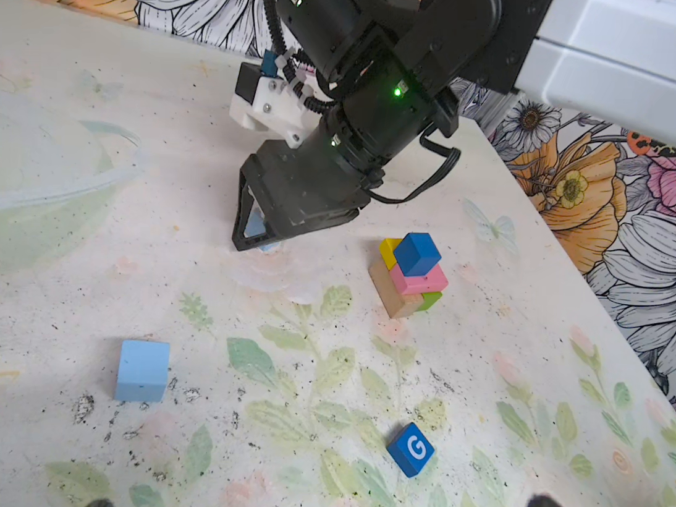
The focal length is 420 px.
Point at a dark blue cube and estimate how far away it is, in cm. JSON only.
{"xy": [409, 449], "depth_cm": 34.9}
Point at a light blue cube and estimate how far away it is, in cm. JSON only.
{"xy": [142, 376], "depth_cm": 27.2}
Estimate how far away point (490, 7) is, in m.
0.21
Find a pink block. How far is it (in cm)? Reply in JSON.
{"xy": [422, 284], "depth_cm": 42.9}
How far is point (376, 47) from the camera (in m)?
0.27
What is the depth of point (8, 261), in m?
0.30
